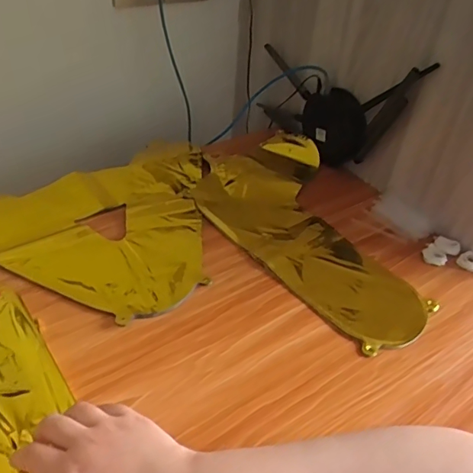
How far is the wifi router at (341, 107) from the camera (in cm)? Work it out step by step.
Endpoints: (264, 45), (439, 66)
True size ~ 26.9 cm
Size in the image = sqrt((439 - 264)**2 + (66 - 45)**2) = 176 px
Focal length ~ 490 px
Distance from the camera = focal length * true size / size in the image = 490 * 26.9 / 176 = 74.9 cm
